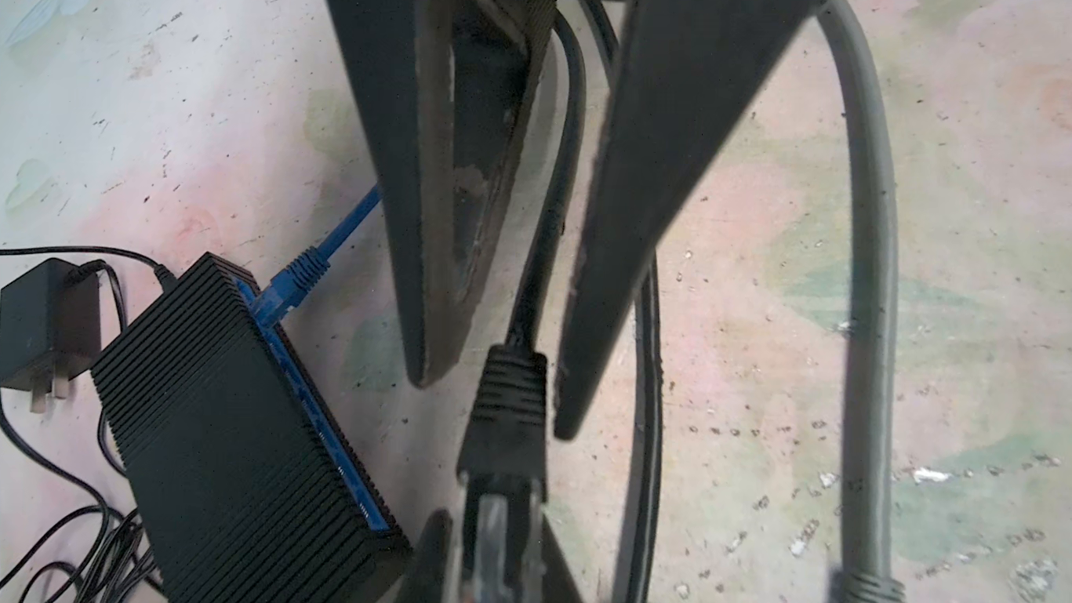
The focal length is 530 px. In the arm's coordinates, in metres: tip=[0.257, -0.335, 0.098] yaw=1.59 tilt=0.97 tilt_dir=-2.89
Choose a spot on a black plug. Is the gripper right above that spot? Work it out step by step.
Black plug: pixel (504, 447)
Going straight down, the gripper lands at: (564, 523)
Gap right in the image ≈ 0.011 m, after correcting for the viewing angle (in raw pixels, the point is left of the landing spot)
Gap up in the image ≈ 0.011 m
Image right, in the arm's axes = (cos(yaw), sin(yaw)) = (cos(1.59), sin(1.59)) = (-0.019, 1.000)
Image up, in the arm's axes = (-sin(yaw), cos(yaw)) = (-1.000, -0.019)
Move = gap right × image right + gap up × image up = 0.011 × (-0.019, 1.000) + 0.011 × (-1.000, -0.019) = (-0.011, 0.011) m
Target = tip + move = (0.257, -0.335) + (-0.011, 0.011) = (0.246, -0.324) m
Distance to move = √((-0.011)² + 0.011²) = 0.016 m
Lined up (within 0.02 m)? 0.016 < 0.02, so yes
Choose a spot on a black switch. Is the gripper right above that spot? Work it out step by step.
Black switch: pixel (238, 447)
Going straight down, the gripper lands at: (564, 523)
Gap right in the image ≈ -0.110 m
Gap up in the image ≈ 0.023 m
Image right, in the arm's axes = (cos(yaw), sin(yaw)) = (cos(1.59), sin(1.59)) = (-0.019, 1.000)
Image up, in the arm's axes = (-sin(yaw), cos(yaw)) = (-1.000, -0.019)
Move = gap right × image right + gap up × image up = -0.110 × (-0.019, 1.000) + 0.023 × (-1.000, -0.019) = (-0.021, -0.110) m
Target = tip + move = (0.257, -0.335) + (-0.021, -0.110) = (0.236, -0.445) m
Distance to move = √((-0.021)² + (-0.110)²) = 0.112 m
Lined up (within 0.02 m)? 0.112 ≥ 0.02, so no
